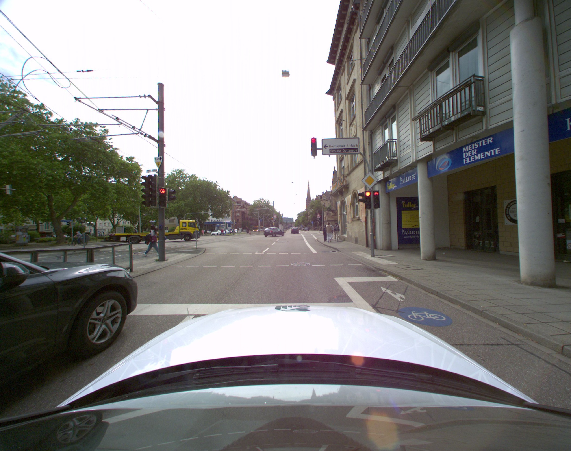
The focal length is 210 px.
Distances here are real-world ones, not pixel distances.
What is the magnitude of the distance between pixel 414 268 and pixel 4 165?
37526 millimetres

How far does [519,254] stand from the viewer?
4857 mm

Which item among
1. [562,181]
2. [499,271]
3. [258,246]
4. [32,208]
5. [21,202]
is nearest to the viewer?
[499,271]

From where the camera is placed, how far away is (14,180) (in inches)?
886

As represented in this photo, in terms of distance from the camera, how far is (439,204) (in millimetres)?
12131

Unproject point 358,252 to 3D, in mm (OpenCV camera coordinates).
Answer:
(3886, 1529, 11953)

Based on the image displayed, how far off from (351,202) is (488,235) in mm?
8324

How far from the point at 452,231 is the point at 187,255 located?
47.7ft

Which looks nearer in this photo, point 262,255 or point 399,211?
point 262,255

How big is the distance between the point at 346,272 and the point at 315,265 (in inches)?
60.9

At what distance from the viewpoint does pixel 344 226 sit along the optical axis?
21.0m

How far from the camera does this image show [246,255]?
37.4 feet

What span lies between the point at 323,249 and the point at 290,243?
21.9 ft

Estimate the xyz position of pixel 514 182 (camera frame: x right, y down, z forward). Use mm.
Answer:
(5150, -945, 4896)

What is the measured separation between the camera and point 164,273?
6915 mm

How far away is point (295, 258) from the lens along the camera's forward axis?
1021 centimetres

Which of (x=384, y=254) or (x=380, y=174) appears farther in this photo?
(x=380, y=174)

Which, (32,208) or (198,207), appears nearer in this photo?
(32,208)

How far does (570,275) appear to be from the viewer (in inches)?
208

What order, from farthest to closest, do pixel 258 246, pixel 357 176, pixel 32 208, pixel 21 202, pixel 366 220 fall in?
1. pixel 32 208
2. pixel 21 202
3. pixel 258 246
4. pixel 357 176
5. pixel 366 220

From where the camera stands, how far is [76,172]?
27355 millimetres

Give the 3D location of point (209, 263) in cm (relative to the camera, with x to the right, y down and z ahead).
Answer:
(-333, 160, 891)

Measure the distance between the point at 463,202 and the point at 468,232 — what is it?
156 centimetres
